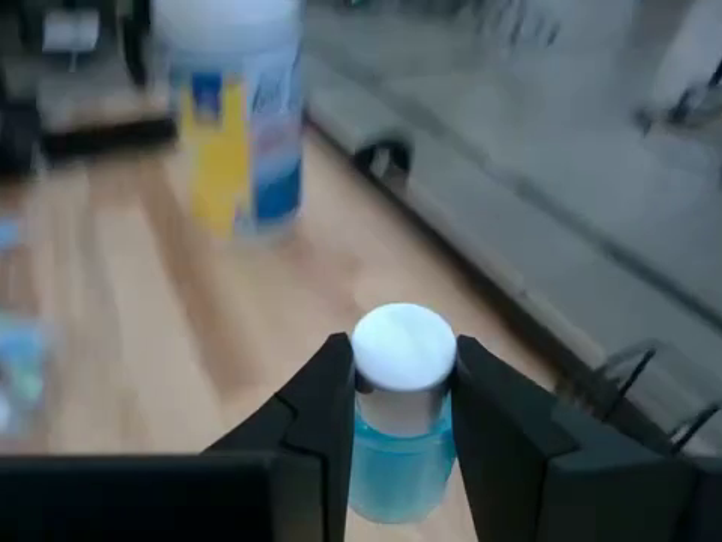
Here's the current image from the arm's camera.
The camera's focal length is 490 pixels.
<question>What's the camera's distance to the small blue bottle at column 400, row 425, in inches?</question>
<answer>4.3 in.</answer>
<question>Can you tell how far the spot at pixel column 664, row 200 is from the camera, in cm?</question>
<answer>221.6 cm.</answer>
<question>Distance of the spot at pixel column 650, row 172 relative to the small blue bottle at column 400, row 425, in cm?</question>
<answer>274.9 cm.</answer>
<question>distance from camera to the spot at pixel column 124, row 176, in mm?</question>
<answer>528 mm.</answer>
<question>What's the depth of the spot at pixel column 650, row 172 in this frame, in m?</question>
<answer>2.408 m.</answer>
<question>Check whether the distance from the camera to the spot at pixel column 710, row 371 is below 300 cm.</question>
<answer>Yep.</answer>
